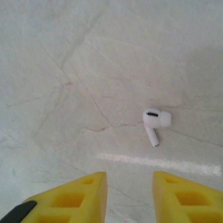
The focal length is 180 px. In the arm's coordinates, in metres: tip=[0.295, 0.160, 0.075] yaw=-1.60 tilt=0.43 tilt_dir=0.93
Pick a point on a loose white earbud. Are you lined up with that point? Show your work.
Loose white earbud: at (155, 122)
Where the gripper would land: (156, 138)
Error right in the picture ~ 0.001 m
Error up in the picture ~ 0.017 m
Picture right, in the arm's axes = (cos(yaw), sin(yaw)) = (cos(-1.60), sin(-1.60)) = (-0.029, -1.000)
Picture up, in the arm's axes = (-sin(yaw), cos(yaw)) = (1.000, -0.029)
Move = error right * picture right + error up * picture up = 0.001 * (-0.029, -1.000) + 0.017 * (1.000, -0.029) = (0.017, -0.001) m
Target = tip + move = (0.295, 0.160) + (0.017, -0.001) = (0.312, 0.159) m
Length of the move = sqrt(0.017**2 + (-0.001)**2) = 0.017 m
Lined up (within 0.02 m)? 0.017 < 0.02, so yes
